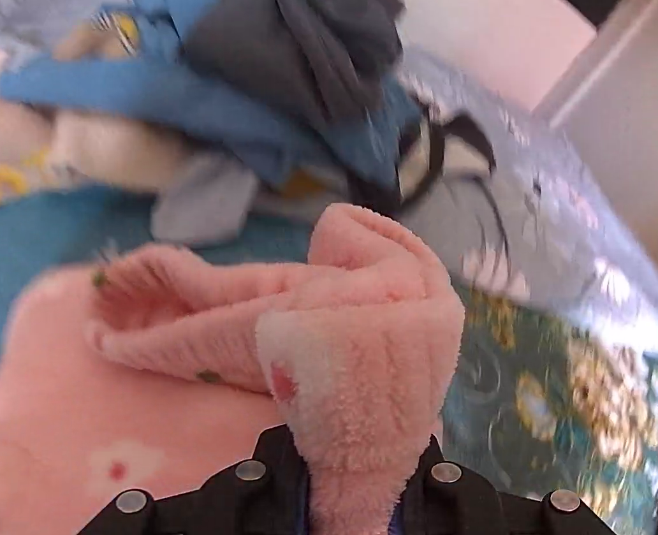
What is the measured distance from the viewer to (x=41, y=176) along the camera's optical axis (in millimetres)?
250

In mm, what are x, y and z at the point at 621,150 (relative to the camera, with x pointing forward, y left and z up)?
(1335, -1278, 543)

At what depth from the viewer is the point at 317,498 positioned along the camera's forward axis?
0.250ft

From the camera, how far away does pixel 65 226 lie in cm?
27.4

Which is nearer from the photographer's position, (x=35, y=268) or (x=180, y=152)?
(x=35, y=268)

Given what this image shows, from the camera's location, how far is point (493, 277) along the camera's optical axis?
0.45 metres

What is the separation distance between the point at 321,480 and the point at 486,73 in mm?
1627

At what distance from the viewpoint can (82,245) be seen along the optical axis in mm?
273

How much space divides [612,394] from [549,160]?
61.2cm

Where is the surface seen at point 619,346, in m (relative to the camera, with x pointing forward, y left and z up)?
(0.543, -0.506, -0.129)

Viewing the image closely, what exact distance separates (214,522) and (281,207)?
1.056 feet

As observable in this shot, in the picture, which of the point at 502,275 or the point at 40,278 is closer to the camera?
the point at 40,278

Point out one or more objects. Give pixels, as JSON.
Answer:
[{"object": "pink garment", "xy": [356, 354]}]

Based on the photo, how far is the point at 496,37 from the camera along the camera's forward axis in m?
1.20

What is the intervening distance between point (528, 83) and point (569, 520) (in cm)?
171.3

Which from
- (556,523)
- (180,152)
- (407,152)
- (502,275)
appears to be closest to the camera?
(556,523)

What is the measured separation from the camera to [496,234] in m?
0.46

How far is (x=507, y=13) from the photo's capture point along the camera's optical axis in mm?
1114
